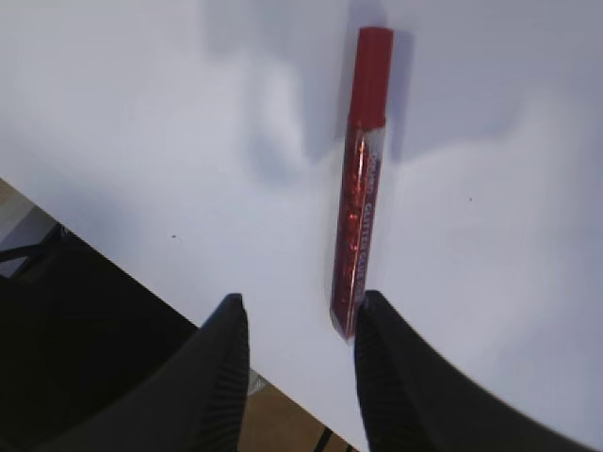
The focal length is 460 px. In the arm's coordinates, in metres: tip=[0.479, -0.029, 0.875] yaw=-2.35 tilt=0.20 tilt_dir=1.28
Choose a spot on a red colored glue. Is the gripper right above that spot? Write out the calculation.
Red colored glue: at (358, 187)
Where the gripper would land: (330, 171)
Offset right in the picture ≈ 0.012 m
Offset up in the picture ≈ 0.001 m
Picture right, in the arm's axes = (cos(yaw), sin(yaw)) = (cos(-2.35), sin(-2.35)) = (-0.703, -0.711)
Picture up, in the arm's axes = (-sin(yaw), cos(yaw)) = (0.711, -0.703)
Move = offset right × picture right + offset up × picture up = 0.012 × (-0.703, -0.711) + 0.001 × (0.711, -0.703) = (-0.008, -0.009) m
Goal = tip + move = (0.479, -0.029) + (-0.008, -0.009) = (0.471, -0.038) m
Length of the move = √((-0.008)² + (-0.009)²) = 0.012 m
Lined up (within 0.02 m)? 0.012 < 0.02, so yes
